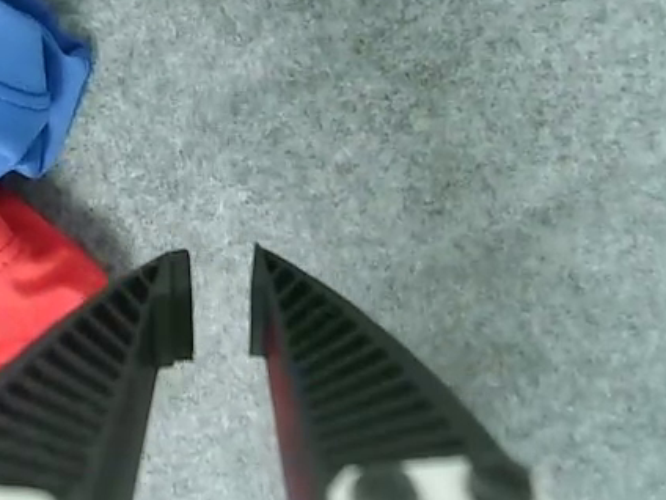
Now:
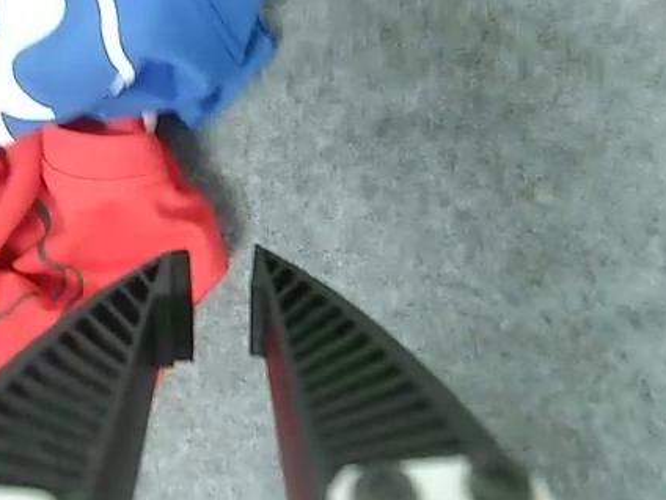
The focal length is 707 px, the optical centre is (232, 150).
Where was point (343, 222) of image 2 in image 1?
[226, 214]
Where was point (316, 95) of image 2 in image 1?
[155, 93]
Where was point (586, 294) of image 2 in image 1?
[490, 209]
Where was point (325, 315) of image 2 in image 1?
on the gripper
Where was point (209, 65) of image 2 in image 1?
[6, 132]
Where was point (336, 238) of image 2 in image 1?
[225, 232]
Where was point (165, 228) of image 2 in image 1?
[34, 301]
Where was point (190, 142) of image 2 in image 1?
[43, 185]
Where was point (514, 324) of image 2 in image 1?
[428, 262]
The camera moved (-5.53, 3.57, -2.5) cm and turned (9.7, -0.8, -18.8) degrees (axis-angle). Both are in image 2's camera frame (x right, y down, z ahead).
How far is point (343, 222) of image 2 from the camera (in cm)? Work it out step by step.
In image 1: (226, 214)
Lens distortion: small
Without the rotation = (226, 214) rotated by (-9.7, 0.8, 18.8) degrees = (195, 332)
Parallax in x = 195 − 343 = -148 px
Pixels from centre = 195 − 232 = -37 px
Depth = (focal length × move right − pixels from centre × move ahead) ÷ parallax = (707 × (-5.53) − (-37) × (-2.5)) ÷ (-148) = (-3909.71 − 92.5) ÷ (-148) = -4002.21 ÷ (-148) = 27.0 cm
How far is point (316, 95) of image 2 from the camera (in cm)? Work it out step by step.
In image 1: (155, 93)
Lens distortion: small
Without the rotation = (155, 93) rotated by (-9.7, 0.8, 18.8) degrees = (168, 191)
Parallax in x = 168 − 316 = -148 px
Pixels from centre = 168 − 232 = -64 px
Depth = (focal length × move right − pixels from centre × move ahead) ÷ parallax = (707 × (-5.53) − (-64) × (-2.5)) ÷ (-148) = (-3909.71 − 160) ÷ (-148) = -4069.71 ÷ (-148) = 27.5 cm
